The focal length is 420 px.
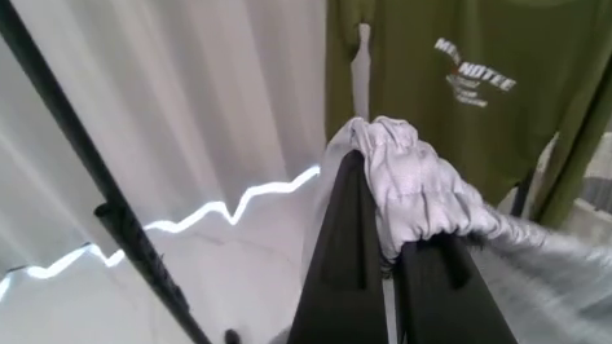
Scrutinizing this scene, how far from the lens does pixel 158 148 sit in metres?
1.334

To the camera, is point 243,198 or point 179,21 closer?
point 179,21

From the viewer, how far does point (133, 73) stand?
1.161 metres

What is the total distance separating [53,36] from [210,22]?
1.197ft

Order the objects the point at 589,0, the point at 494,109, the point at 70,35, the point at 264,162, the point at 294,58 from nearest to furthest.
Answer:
the point at 589,0, the point at 494,109, the point at 70,35, the point at 294,58, the point at 264,162

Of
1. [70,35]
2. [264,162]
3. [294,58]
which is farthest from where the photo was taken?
[264,162]

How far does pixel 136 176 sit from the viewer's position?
1370 mm

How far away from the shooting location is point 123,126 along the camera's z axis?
1.249 m

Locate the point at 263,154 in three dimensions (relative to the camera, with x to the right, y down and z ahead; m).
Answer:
(-0.145, -0.061, 1.493)

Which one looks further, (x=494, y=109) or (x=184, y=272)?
(x=184, y=272)

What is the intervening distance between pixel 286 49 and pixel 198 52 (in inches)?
9.87

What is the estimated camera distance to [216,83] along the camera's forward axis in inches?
49.75

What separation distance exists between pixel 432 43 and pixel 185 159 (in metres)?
0.985

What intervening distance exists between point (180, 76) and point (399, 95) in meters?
0.728

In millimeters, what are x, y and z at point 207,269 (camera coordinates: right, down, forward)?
(-311, 313, 1380)

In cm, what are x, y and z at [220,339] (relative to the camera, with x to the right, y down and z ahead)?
(-23.6, 46.9, 120.0)

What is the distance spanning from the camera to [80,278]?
142.0 centimetres

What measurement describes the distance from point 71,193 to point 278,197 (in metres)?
0.654

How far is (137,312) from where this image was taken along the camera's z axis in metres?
1.302

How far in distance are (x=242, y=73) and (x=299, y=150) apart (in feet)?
1.254

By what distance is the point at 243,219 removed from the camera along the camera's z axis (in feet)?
4.968

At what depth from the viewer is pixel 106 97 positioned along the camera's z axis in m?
1.177

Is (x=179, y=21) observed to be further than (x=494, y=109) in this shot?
Yes
